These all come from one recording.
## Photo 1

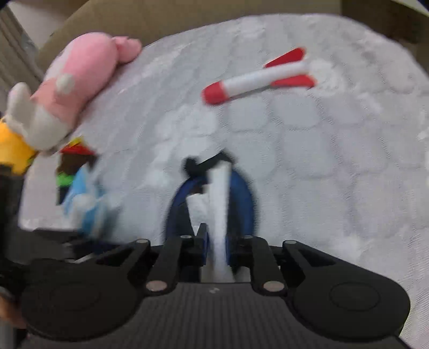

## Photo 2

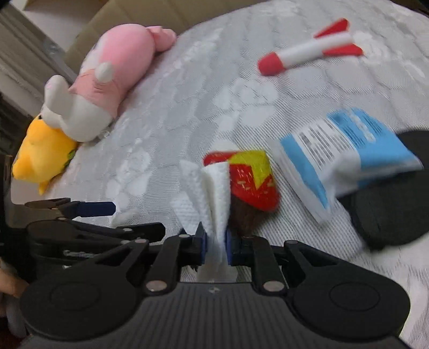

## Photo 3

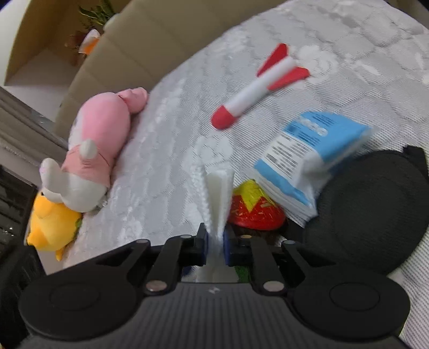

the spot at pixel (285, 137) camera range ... 18.0 cm
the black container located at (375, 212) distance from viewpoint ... 12.0 cm
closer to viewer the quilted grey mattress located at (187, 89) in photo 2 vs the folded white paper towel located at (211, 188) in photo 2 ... The folded white paper towel
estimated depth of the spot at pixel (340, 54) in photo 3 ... 21.8 cm
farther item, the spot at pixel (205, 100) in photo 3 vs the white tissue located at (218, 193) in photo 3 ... The spot at pixel (205, 100) in photo 3
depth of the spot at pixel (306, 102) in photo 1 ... 22.8 cm
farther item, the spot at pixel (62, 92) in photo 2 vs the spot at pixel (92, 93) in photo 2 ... The spot at pixel (92, 93) in photo 2
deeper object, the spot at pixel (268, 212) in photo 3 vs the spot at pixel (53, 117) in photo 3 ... The spot at pixel (53, 117) in photo 3
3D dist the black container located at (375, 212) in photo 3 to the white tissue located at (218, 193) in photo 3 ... 12.8 cm
